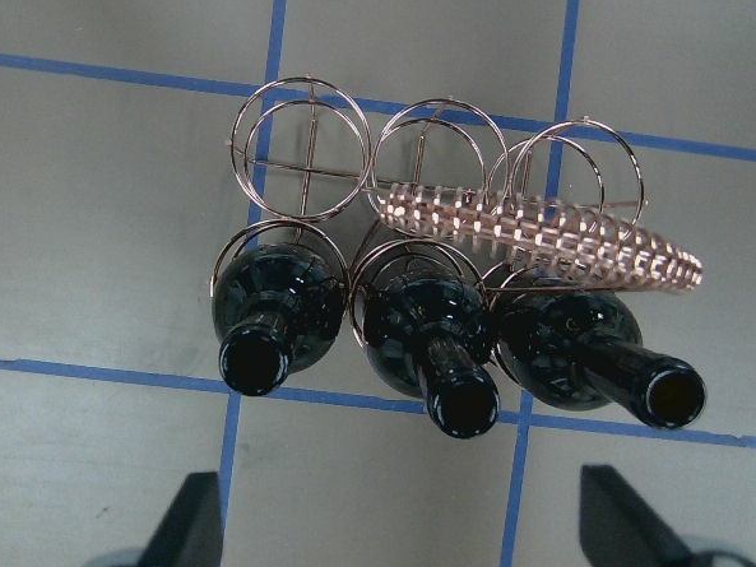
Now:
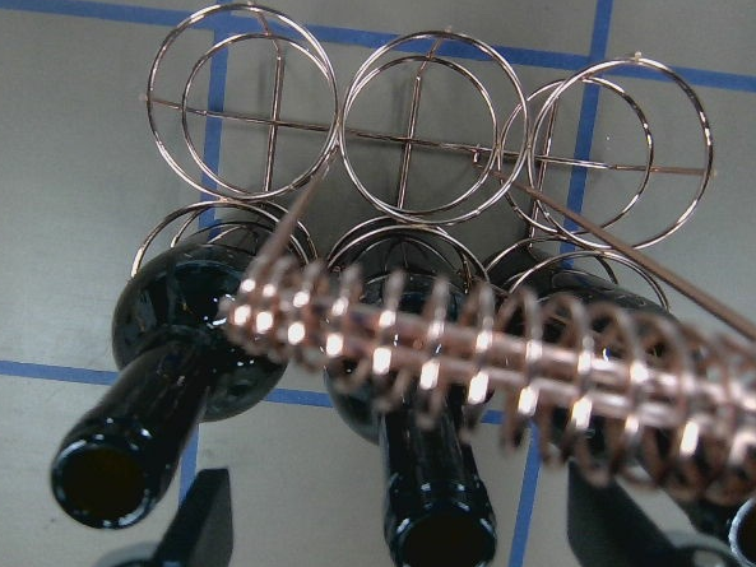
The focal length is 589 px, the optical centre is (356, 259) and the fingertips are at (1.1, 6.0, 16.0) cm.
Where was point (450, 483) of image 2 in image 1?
[468, 370]
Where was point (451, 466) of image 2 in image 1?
[467, 362]
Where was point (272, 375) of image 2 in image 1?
[323, 344]
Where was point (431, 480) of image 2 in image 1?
[454, 368]
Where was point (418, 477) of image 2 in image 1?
[445, 370]
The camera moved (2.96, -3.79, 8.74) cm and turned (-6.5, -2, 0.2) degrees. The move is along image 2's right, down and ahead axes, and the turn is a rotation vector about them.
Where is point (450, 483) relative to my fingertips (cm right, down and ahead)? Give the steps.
Match in image 1: (468, 370)
Lens distortion: small
Without the rotation = (468, 370) rotated by (6.5, 2, -0.2) degrees = (488, 302)
Parallax in y = 302 − 483 = -181 px
Pixels from centre = 302 − 259 = 43 px
Depth = (focal length × move down − pixels from centre × move ahead) ÷ parallax = (589 × (-3.79) − 43 × 8.74) ÷ (-181) = (-2232.31 − 375.82) ÷ (-181) = -2608.13 ÷ (-181) = 14.4 cm
Right of the camera = (x − centre x) × depth ÷ focal length = (450 − 356) × 14.4 ÷ 589 = 2.3 cm
Down from the camera = (y − centre y) × depth ÷ focal length = (483 − 259) × 14.4 ÷ 589 = 5.5 cm
Offset = (right, down, depth) − fingertips = (2.3, 5.5, 14.4) − (1.1, 6.0, 16.0) = (1.2, -0.5, -1.6) cm
If I closed now, would that point be between the fingertips? yes
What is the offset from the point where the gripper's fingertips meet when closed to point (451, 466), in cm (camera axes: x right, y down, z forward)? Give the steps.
Match in image 1: (467, 362)
Lens distortion: small
Without the rotation = (467, 362) rotated by (6.5, 2, -0.2) degrees = (487, 294)
Parallax in y = 294 − 466 = -172 px
Pixels from centre = 294 − 259 = 35 px
Depth = (focal length × move down − pixels from centre × move ahead) ÷ parallax = (589 × (-3.79) − 35 × 8.74) ÷ (-172) = (-2232.31 − 305.9) ÷ (-172) = -2538.21 ÷ (-172) = 14.8 cm
Right of the camera = (x − centre x) × depth ÷ focal length = (451 − 356) × 14.8 ÷ 589 = 2.4 cm
Down from the camera = (y − centre y) × depth ÷ focal length = (466 − 259) × 14.8 ÷ 589 = 5.2 cm
Offset = (right, down, depth) − fingertips = (2.4, 5.2, 14.8) − (1.1, 6.0, 16.0) = (1.3, -0.8, -1.2) cm
If I closed now, would that point be between the fingertips? yes
